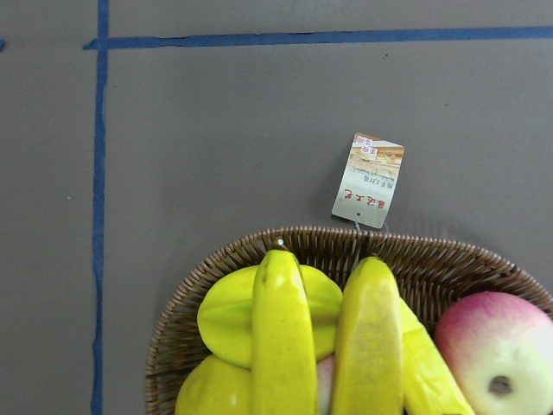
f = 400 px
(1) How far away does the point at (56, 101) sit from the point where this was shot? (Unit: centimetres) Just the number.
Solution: 34.5
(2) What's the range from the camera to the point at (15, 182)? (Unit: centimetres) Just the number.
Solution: 34.3
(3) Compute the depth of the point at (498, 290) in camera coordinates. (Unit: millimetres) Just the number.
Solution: 292
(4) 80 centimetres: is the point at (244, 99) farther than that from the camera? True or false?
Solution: false
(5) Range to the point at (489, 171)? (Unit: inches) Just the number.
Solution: 13.0
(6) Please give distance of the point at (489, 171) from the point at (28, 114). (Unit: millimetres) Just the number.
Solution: 395
